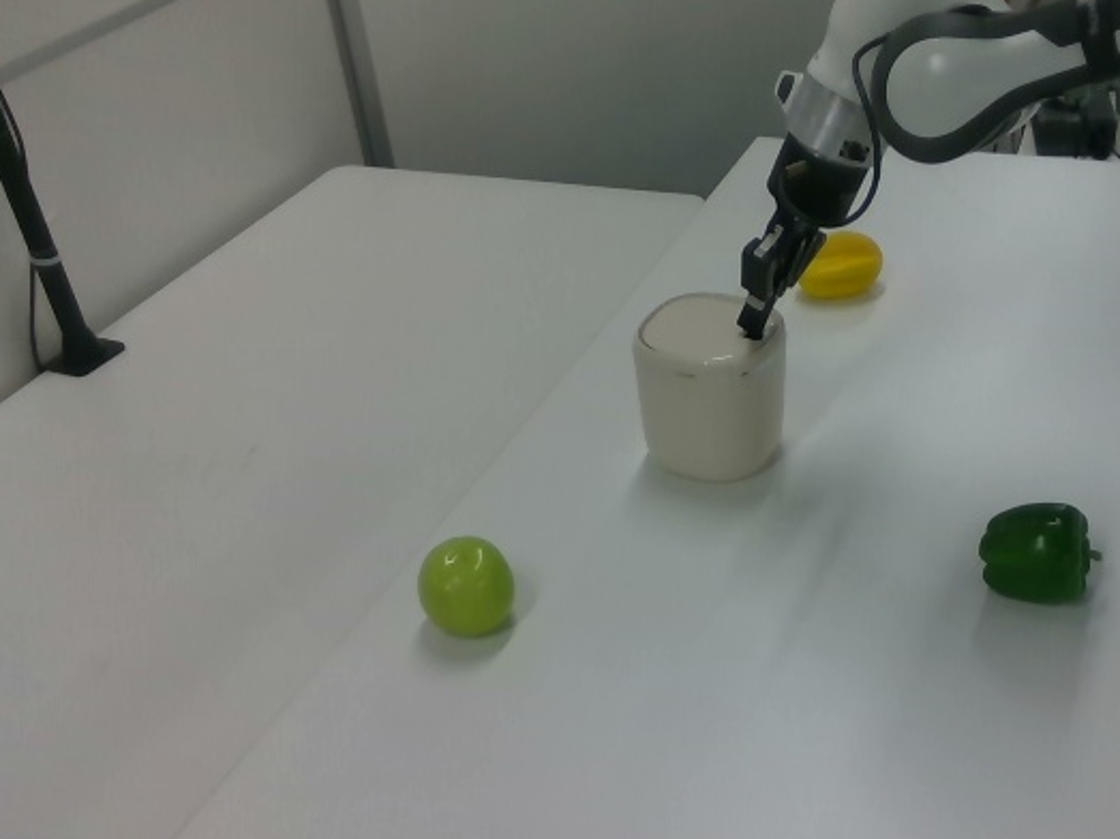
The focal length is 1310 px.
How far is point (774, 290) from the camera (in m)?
1.143
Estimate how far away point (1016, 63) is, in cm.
88.6
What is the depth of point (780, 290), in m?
1.160
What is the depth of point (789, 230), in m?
1.092
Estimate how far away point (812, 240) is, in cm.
113.4
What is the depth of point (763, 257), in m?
1.087
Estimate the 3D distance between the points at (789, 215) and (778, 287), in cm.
7.9
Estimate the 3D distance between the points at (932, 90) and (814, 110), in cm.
15.6
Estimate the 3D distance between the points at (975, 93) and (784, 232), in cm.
23.3
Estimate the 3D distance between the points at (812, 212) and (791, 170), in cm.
3.9
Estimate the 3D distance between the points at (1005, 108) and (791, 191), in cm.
22.4
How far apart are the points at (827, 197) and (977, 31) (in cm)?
21.4
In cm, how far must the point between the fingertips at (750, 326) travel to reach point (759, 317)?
1.8
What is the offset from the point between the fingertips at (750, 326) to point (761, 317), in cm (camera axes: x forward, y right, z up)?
-1.7, 0.9, 0.5
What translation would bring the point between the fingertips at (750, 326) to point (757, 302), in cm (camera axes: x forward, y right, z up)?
-2.2, 0.5, 1.8
